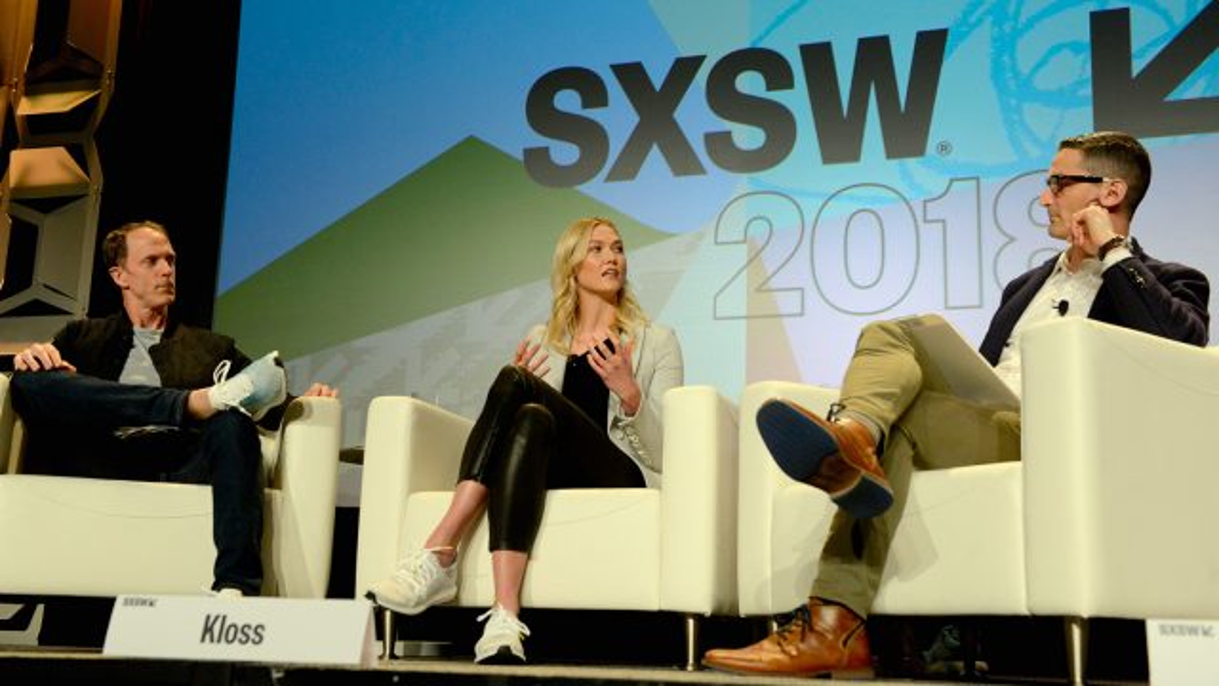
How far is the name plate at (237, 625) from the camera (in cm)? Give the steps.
Endpoints: (107, 627), (374, 634)
Real span ≈ 36.2 cm
Span in the image = √((374 - 107)² + (634 - 627)²) = 267 px
Focal length ≈ 1360 px
Depth = focal length × real span / span in the image = 1360 × 36.2 / 267 = 184.4 cm
